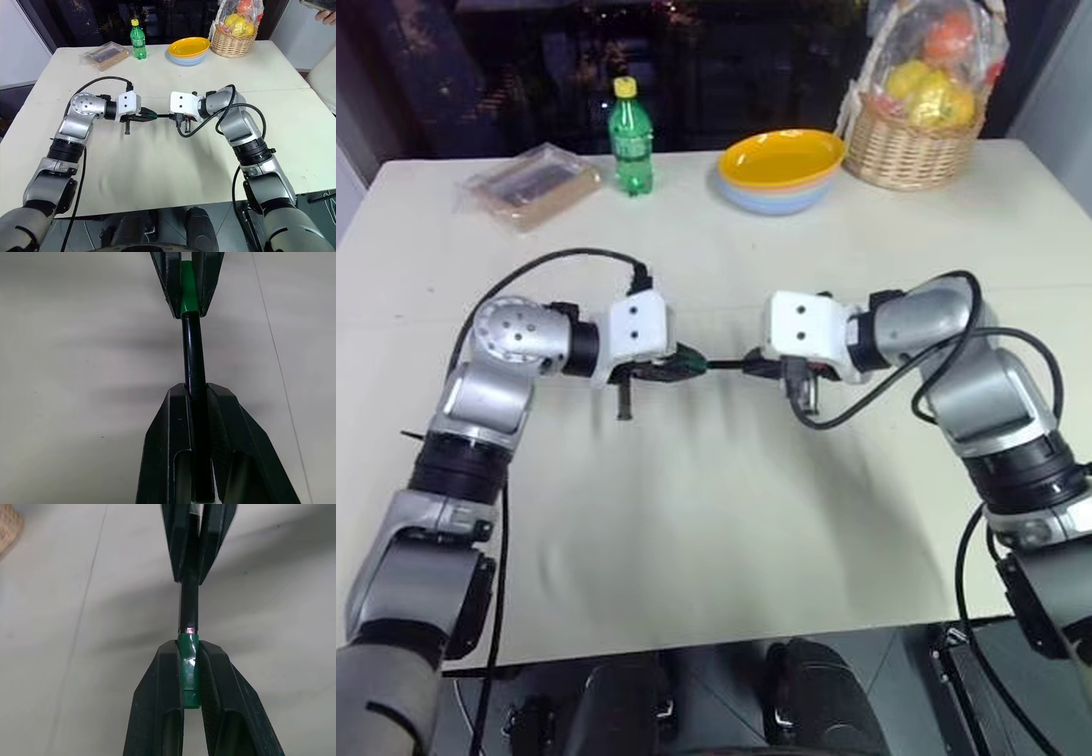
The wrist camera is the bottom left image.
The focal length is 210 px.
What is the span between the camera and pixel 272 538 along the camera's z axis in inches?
8.06

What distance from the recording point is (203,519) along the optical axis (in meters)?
0.091

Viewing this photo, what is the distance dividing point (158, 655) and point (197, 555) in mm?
54

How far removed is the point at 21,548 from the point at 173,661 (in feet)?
1.630

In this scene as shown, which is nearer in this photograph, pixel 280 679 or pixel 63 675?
pixel 280 679

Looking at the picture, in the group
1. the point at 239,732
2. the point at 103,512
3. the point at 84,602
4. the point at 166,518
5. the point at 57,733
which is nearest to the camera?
the point at 239,732

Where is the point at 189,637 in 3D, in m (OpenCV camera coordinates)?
(0.009, 0.003, 0.094)

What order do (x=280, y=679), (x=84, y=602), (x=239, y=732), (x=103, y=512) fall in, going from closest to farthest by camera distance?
(x=239, y=732) < (x=280, y=679) < (x=84, y=602) < (x=103, y=512)

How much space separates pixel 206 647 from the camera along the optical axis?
0.088 meters

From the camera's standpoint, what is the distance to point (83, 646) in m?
0.232

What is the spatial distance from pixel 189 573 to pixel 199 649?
0.039m

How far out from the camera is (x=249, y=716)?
5.9 centimetres

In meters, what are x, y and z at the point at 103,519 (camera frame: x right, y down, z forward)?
(-0.111, -0.192, 0.355)

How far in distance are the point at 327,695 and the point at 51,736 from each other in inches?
8.99

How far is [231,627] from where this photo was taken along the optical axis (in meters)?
0.177

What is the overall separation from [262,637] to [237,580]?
62 mm

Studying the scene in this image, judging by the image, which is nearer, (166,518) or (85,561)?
(166,518)

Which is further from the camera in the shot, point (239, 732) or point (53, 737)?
point (53, 737)

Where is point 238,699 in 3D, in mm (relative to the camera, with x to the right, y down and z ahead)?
(21, 21, 63)

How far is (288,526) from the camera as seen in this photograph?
0.205 m

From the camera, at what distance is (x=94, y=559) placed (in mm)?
306

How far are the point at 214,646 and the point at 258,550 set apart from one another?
0.517ft

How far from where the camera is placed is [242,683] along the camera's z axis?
0.226 feet
